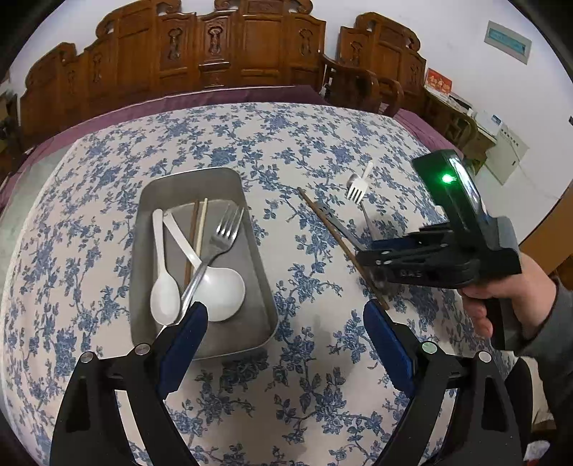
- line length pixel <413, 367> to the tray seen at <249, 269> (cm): 19.6
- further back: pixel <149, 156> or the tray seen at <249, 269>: pixel <149, 156>
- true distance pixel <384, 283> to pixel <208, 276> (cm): 20.4
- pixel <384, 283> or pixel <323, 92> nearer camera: pixel <384, 283>
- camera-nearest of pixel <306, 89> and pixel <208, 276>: pixel <208, 276>
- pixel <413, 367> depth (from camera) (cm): 6.3
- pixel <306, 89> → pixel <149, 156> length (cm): 98.2
